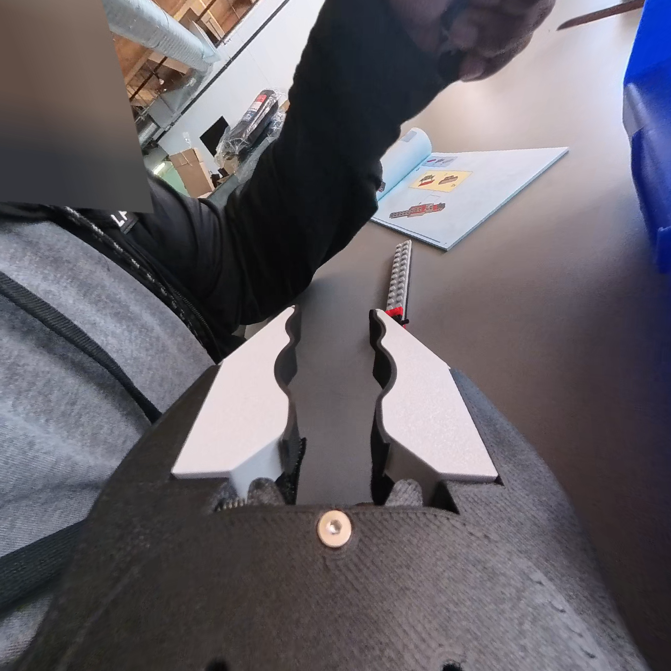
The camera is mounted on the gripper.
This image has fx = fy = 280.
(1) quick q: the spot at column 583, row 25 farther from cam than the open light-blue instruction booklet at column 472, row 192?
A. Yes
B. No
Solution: A
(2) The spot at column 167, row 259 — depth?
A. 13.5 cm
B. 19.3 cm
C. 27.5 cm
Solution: C
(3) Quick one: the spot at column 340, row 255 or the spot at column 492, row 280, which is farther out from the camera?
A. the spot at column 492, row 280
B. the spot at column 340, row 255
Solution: B
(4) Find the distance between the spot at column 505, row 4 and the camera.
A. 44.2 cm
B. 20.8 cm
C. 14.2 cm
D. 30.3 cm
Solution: C
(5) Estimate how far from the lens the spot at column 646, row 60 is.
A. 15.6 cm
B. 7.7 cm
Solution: A
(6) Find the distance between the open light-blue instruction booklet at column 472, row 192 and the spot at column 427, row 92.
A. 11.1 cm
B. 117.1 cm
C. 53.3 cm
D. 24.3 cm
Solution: A
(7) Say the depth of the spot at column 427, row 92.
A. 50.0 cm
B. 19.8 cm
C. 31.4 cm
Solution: B
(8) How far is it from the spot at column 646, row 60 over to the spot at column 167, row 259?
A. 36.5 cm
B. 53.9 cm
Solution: A
